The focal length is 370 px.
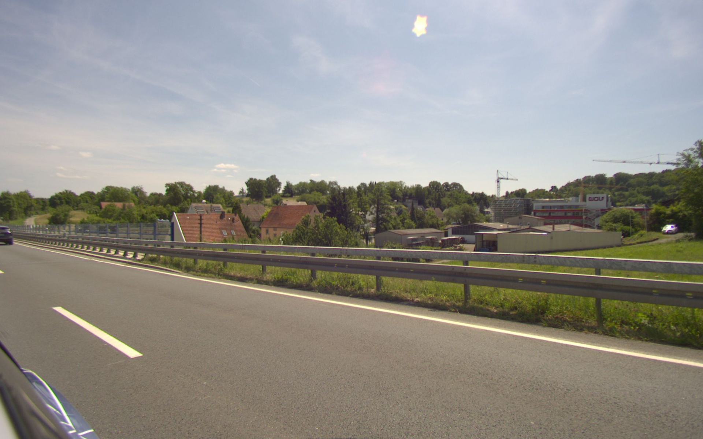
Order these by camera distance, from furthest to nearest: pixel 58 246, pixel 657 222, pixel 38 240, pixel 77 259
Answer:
pixel 657 222
pixel 38 240
pixel 58 246
pixel 77 259

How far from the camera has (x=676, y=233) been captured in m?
63.1

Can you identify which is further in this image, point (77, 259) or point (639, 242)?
point (639, 242)

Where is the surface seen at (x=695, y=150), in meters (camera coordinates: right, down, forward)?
(52.11, -9.77, 54.48)

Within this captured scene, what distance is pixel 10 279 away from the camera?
10.9 metres

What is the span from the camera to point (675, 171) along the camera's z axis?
59.7 meters

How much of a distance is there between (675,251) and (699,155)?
17.6 m

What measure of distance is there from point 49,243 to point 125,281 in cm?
2742

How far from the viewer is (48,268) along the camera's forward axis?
45.0ft

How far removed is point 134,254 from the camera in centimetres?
1914

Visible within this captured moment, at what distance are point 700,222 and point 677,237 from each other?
19.8ft

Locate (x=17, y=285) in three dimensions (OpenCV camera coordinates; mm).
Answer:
(-8720, 1735, 9688)

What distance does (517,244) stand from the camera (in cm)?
7334

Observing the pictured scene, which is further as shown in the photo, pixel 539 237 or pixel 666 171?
pixel 539 237

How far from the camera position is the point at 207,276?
11.0 meters

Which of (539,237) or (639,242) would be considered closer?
(639,242)

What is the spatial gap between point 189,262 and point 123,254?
8.04m

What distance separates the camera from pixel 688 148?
58940 millimetres

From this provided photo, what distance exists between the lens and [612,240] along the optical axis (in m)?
63.9

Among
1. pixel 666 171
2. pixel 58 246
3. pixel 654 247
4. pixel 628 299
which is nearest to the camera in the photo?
pixel 628 299

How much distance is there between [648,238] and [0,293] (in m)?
80.0

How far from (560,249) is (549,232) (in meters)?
9.42

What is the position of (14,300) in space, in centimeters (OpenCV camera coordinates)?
(-699, 168, 770)
